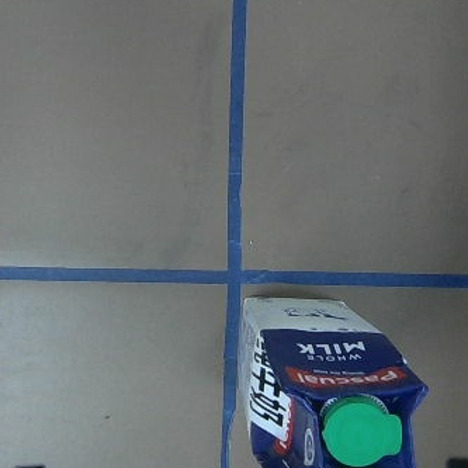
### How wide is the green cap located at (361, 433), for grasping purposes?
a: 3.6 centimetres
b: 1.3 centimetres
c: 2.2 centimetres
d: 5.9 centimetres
a: 3.6 centimetres

